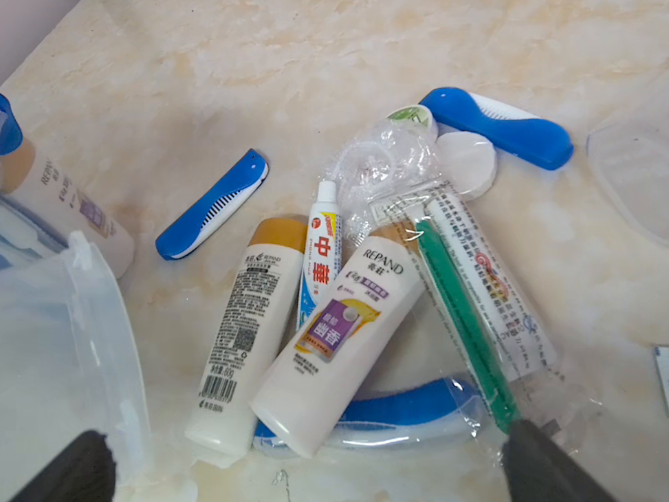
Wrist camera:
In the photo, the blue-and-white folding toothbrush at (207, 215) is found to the left of the gripper.
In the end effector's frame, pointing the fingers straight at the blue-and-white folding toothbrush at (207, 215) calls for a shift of 2.9 inches left and 3.0 inches down.
